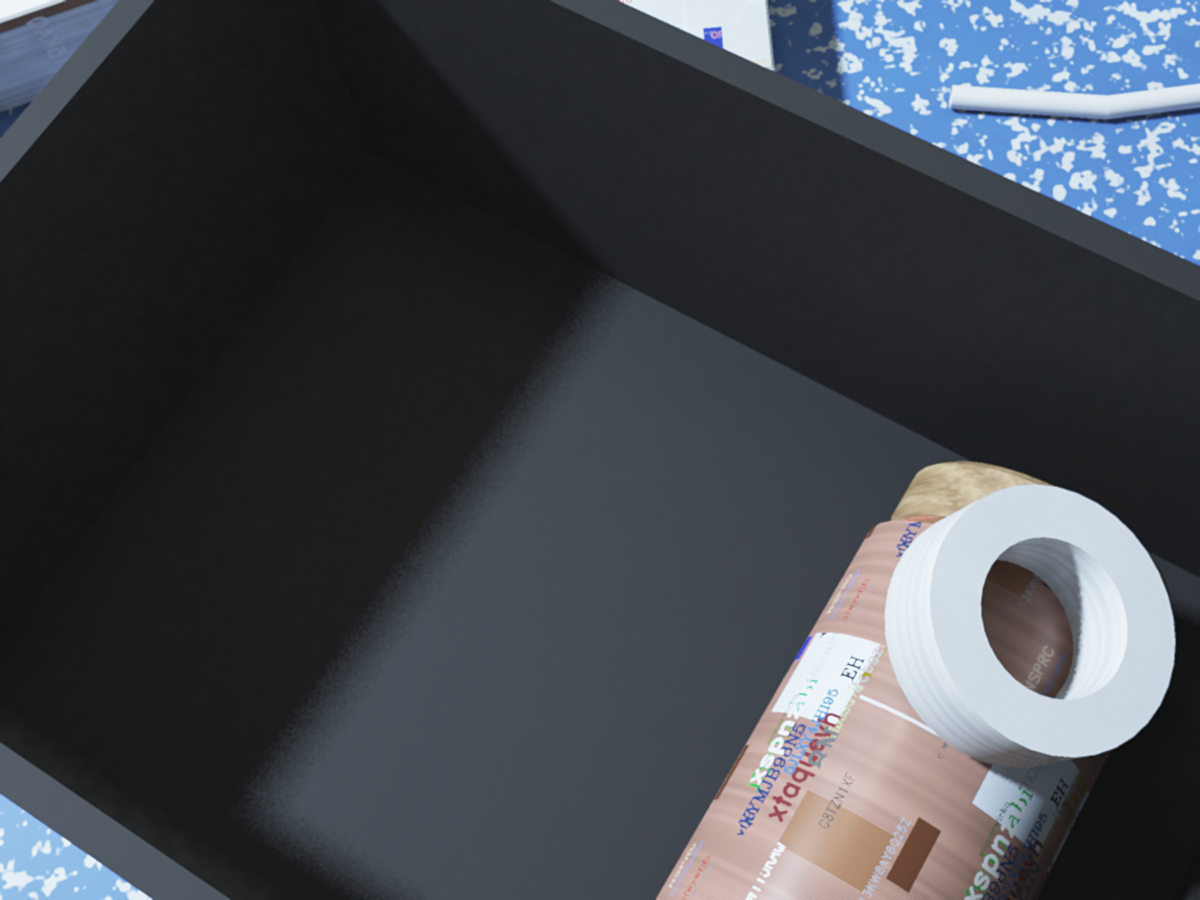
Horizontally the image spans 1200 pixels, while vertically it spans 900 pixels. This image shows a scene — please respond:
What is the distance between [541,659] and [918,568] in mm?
126

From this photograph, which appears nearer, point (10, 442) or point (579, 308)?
point (10, 442)

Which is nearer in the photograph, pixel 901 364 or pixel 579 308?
pixel 901 364

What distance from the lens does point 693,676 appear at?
392mm

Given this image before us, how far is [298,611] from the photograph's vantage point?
0.41 meters

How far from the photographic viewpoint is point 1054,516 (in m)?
0.31

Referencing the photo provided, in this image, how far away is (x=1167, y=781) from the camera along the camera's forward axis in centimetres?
37.4

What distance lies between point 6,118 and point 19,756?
0.876 ft

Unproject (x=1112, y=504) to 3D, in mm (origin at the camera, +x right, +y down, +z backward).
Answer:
(128, 14, -385)

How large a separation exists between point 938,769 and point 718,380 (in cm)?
14.4

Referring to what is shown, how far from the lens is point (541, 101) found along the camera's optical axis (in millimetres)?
372

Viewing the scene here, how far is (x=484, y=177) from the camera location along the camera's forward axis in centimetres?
42.8

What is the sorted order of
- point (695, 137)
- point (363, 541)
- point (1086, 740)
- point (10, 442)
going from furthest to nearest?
point (363, 541), point (10, 442), point (695, 137), point (1086, 740)

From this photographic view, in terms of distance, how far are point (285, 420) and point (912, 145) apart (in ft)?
0.65

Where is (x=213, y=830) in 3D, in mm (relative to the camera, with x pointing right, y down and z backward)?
(-97, 95, -386)

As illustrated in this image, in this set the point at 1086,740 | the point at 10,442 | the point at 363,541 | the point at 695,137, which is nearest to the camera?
the point at 1086,740

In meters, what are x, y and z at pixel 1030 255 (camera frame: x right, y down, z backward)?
(0.087, -0.039, -0.312)

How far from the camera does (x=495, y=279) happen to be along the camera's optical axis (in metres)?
0.44

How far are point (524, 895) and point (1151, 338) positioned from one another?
0.19 metres

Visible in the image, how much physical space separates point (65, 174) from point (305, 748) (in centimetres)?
15.2

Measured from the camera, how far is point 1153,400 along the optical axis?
13.12 inches

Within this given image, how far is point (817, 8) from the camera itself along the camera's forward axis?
1.546ft

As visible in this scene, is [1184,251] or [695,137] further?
[1184,251]
